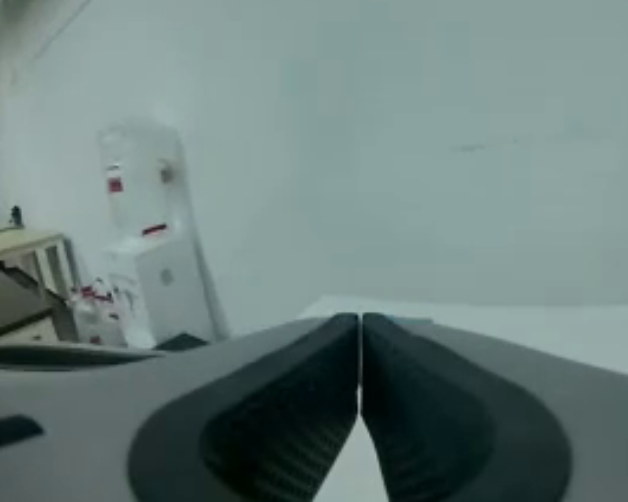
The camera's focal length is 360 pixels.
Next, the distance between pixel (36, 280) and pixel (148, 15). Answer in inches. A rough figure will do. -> 138 in.
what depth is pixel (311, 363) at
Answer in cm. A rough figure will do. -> 10 cm.
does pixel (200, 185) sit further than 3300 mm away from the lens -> No.
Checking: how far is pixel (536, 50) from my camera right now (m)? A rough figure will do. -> 0.62 m.
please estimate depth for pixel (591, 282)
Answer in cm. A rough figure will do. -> 74 cm.
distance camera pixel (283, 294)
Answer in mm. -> 1342 mm.
